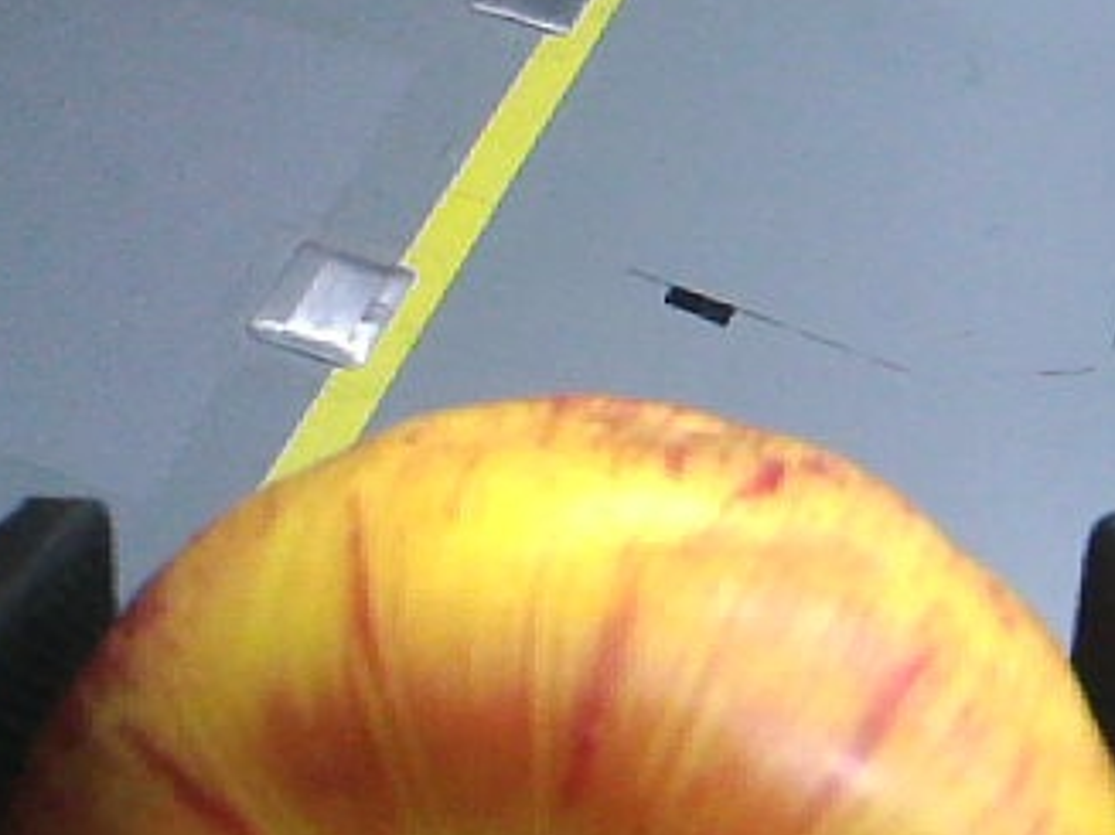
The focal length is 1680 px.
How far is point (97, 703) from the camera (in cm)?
10.0
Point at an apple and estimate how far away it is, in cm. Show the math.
Location: (560, 737)
Opposite edges: (39, 737), (1096, 737)
Apparent size = 1096 - 39 = 1057 px
Actual size ≈ 6.3 cm
Distance = focal length × actual size / apparent size = 1680 × 6.3 / 1057 = 10.0 cm
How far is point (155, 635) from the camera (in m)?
0.101
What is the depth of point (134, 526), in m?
1.400
